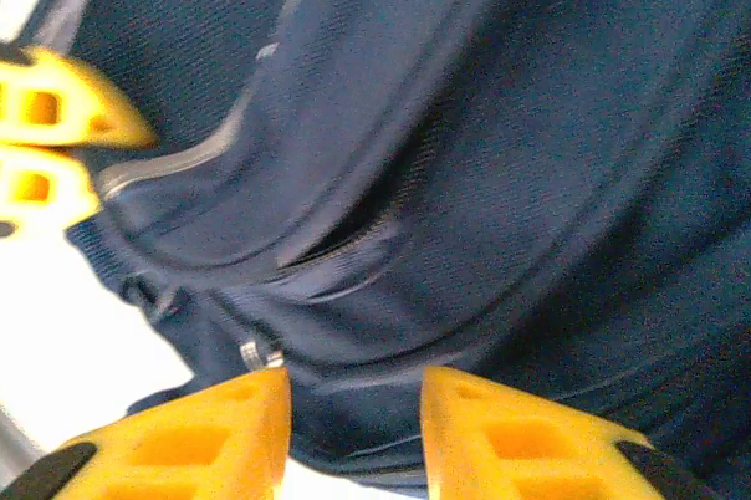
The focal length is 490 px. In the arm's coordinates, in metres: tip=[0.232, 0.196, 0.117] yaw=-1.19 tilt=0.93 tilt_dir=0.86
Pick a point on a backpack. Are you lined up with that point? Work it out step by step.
Backpack: pixel (456, 151)
Going straight down, the gripper lands at: (507, 385)
Gap right in the picture ~ 0.019 m (as if seen from straight overhead; perspective puts the point's pixel left of the landing spot)
Gap up in the picture ~ 0.051 m
Picture right, in the arm's axes = (cos(yaw), sin(yaw)) = (cos(-1.19), sin(-1.19)) = (0.372, -0.928)
Picture up, in the arm's axes = (-sin(yaw), cos(yaw)) = (0.928, 0.372)
Move = gap right * picture right + gap up * picture up = 0.019 * (0.372, -0.928) + 0.051 * (0.928, 0.372) = (0.054, 0.001) m
Goal = tip + move = (0.232, 0.196) + (0.054, 0.001) = (0.286, 0.197) m
Distance to move = sqrt(0.054**2 + 0.001**2) = 0.054 m
Lined up (within 0.02 m)? 0.054 >= 0.02, so no
